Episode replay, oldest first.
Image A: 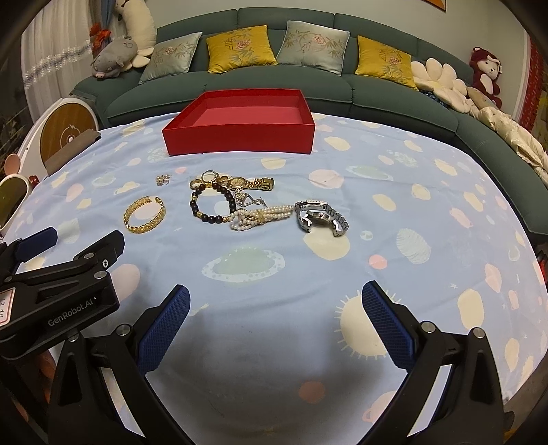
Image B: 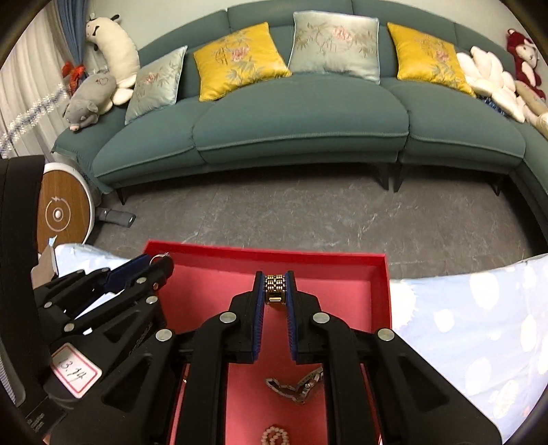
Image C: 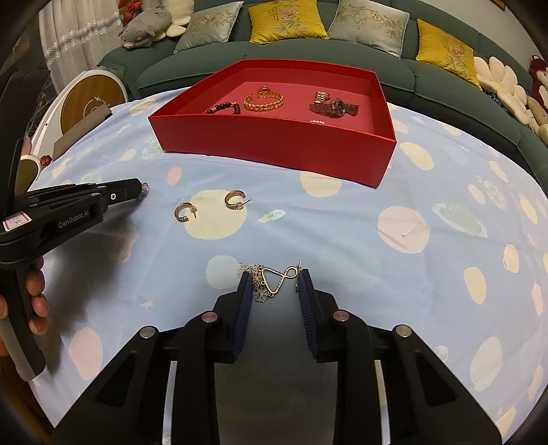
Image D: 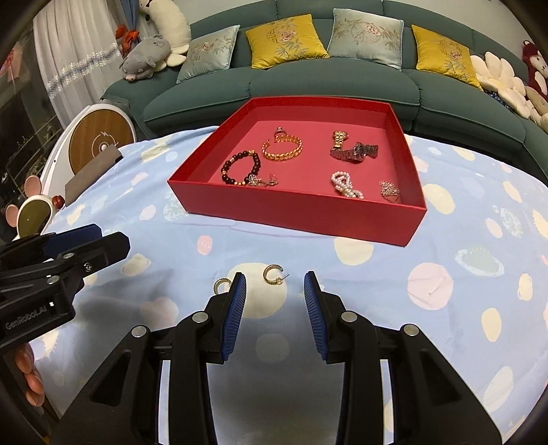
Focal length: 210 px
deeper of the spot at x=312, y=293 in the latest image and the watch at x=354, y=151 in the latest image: the watch at x=354, y=151 in the latest image
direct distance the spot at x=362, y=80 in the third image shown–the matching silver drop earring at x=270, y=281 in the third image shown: 0.336 m
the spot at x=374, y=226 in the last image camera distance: 0.154 m
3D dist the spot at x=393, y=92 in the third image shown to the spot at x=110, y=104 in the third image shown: 1.382 m
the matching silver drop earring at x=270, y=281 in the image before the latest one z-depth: 0.125 m
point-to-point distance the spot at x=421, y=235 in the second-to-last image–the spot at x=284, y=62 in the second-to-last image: 0.334 m
